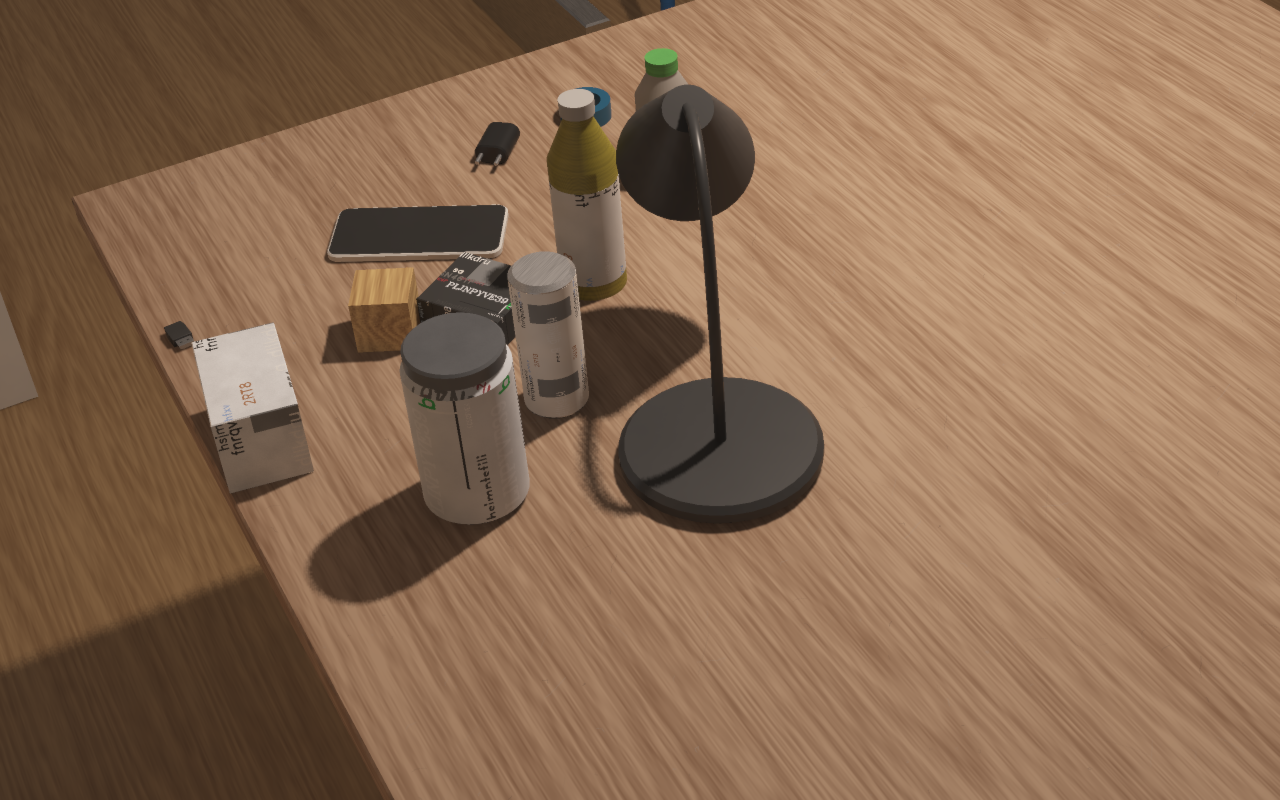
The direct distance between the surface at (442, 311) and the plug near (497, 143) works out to 0.3 metres.
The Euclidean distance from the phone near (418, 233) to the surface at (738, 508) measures 0.5 metres.
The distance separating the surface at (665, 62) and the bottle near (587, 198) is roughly 0.2 metres.
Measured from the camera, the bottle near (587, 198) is 1.5 metres away.
